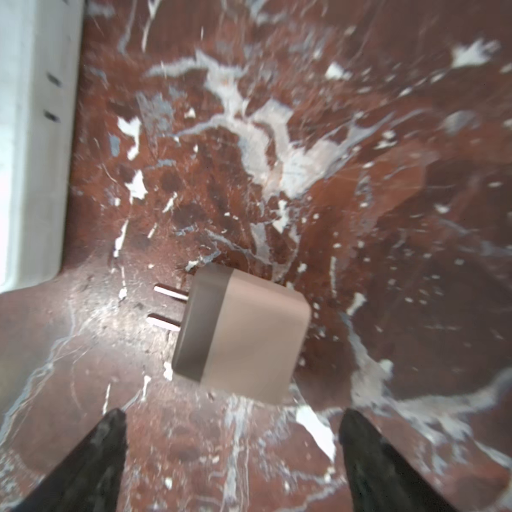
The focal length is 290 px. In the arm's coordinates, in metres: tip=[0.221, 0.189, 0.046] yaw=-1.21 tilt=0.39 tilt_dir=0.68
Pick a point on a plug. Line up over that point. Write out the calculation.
Plug: at (239, 337)
Where the gripper would land: (231, 395)
Gap right in the image ≈ 0.004 m
Gap up in the image ≈ 0.021 m
Image right, in the arm's axes = (cos(yaw), sin(yaw)) = (cos(-1.21), sin(-1.21)) = (0.353, -0.936)
Image up, in the arm's axes = (-sin(yaw), cos(yaw)) = (0.936, 0.353)
Move = gap right * image right + gap up * image up = 0.004 * (0.353, -0.936) + 0.021 * (0.936, 0.353) = (0.021, 0.004) m
Target = tip + move = (0.221, 0.189) + (0.021, 0.004) = (0.242, 0.193) m
Distance to move = sqrt(0.021^2 + 0.004^2) = 0.021 m
Lined up before moving (within 0.02 m)? 0.021 >= 0.02, so no
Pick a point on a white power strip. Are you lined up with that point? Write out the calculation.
White power strip: at (39, 146)
Where the gripper would land: (231, 395)
Gap right in the image ≈ -0.076 m
Gap up in the image ≈ 0.090 m
Image right, in the arm's axes = (cos(yaw), sin(yaw)) = (cos(-1.21), sin(-1.21)) = (0.353, -0.936)
Image up, in the arm's axes = (-sin(yaw), cos(yaw)) = (0.936, 0.353)
Move = gap right * image right + gap up * image up = -0.076 * (0.353, -0.936) + 0.090 * (0.936, 0.353) = (0.057, 0.103) m
Target = tip + move = (0.221, 0.189) + (0.057, 0.103) = (0.278, 0.292) m
Distance to move = sqrt(0.057^2 + 0.103^2) = 0.118 m
Lined up (within 0.02 m)? 0.118 >= 0.02, so no
